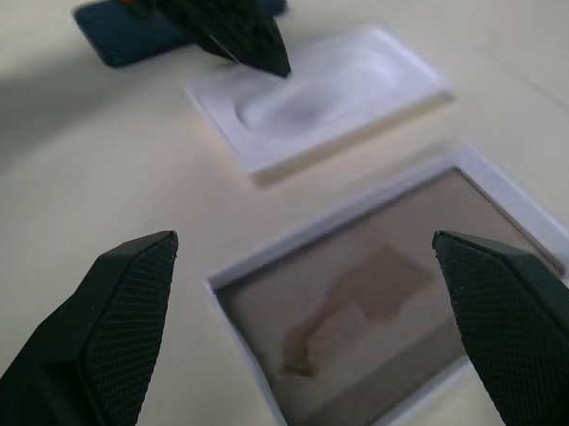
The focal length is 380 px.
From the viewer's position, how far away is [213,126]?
0.243 metres

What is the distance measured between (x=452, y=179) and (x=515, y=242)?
4.9 cm

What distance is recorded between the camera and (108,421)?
0.061 m

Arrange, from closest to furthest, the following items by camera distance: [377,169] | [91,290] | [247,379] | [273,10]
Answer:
[91,290] < [247,379] < [377,169] < [273,10]

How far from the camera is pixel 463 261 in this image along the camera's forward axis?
3.56 inches

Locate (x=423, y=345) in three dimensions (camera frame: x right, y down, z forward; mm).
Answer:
(64, 61, 173)

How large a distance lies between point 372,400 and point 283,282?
66 mm

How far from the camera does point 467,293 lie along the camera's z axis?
0.088 meters

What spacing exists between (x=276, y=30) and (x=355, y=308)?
18.0 centimetres

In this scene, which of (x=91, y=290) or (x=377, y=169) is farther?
(x=377, y=169)

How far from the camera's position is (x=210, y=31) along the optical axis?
0.777ft

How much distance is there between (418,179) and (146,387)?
0.192m

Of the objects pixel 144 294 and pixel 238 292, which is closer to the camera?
pixel 144 294

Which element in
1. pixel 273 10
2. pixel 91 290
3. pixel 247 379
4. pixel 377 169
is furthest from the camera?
pixel 273 10

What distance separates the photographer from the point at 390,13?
1.061ft

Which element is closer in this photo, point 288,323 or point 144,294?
point 144,294

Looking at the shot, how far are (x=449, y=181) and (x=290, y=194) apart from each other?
0.096m

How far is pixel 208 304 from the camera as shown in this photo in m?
0.181

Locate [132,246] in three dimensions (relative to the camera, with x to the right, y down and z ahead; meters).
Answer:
(-0.033, 0.007, 0.081)

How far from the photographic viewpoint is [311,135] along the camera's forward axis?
0.797 feet

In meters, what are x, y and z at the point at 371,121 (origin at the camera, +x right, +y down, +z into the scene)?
(0.058, -0.061, 0.252)

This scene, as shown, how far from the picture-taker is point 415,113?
25.7cm

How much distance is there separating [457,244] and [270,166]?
0.487 feet
